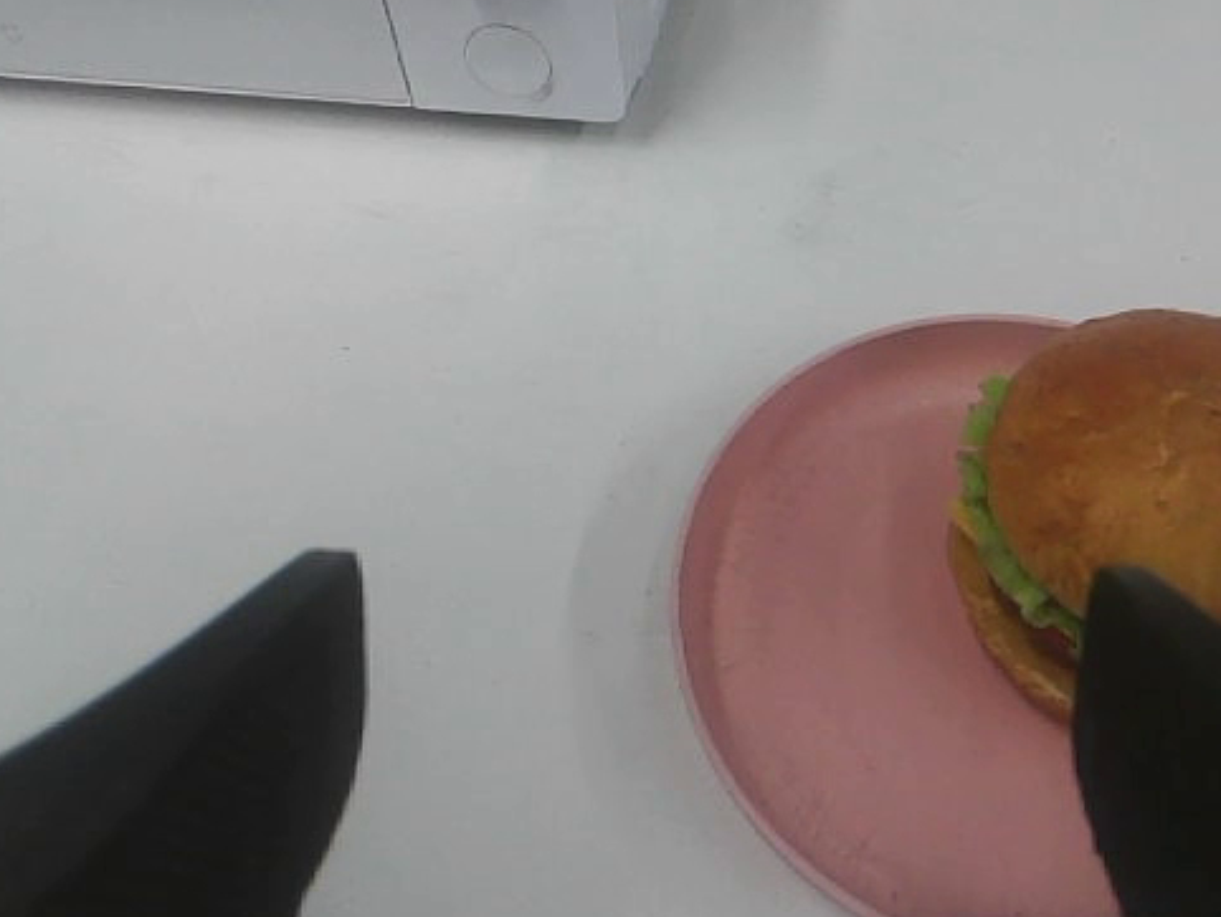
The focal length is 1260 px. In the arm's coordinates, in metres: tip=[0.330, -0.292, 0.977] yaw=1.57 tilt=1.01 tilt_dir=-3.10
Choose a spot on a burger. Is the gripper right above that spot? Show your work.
Burger: at (1179, 482)
Where the gripper would land: below the image
Offset right in the image ≈ 0.102 m
Offset up in the image ≈ 0.104 m
Image right, in the arm's axes = (cos(yaw), sin(yaw)) = (cos(1.57), sin(1.57)) = (0.001, 1.000)
Image up, in the arm's axes = (-sin(yaw), cos(yaw)) = (-1.000, 0.001)
Move = offset right * image right + offset up * image up = 0.102 * (0.001, 1.000) + 0.104 * (-1.000, 0.001) = (-0.104, 0.102) m
Goal = tip + move = (0.330, -0.292) + (-0.104, 0.102) = (0.226, -0.190) m
Distance to move = sqrt((-0.104)^2 + 0.102^2) = 0.146 m
Lined up (within 0.02 m)? 0.146 >= 0.02, so no
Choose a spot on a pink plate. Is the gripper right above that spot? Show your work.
Pink plate: at (809, 621)
Where the gripper would land: below the image
Offset right in the image ≈ 0.014 m
Offset up in the image ≈ 0.112 m
Image right, in the arm's axes = (cos(yaw), sin(yaw)) = (cos(1.57), sin(1.57)) = (0.001, 1.000)
Image up, in the arm's axes = (-sin(yaw), cos(yaw)) = (-1.000, 0.001)
Move = offset right * image right + offset up * image up = 0.014 * (0.001, 1.000) + 0.112 * (-1.000, 0.001) = (-0.112, 0.014) m
Goal = tip + move = (0.330, -0.292) + (-0.112, 0.014) = (0.218, -0.278) m
Distance to move = sqrt((-0.112)^2 + 0.014^2) = 0.113 m
Lined up (within 0.02 m)? 0.113 >= 0.02, so no
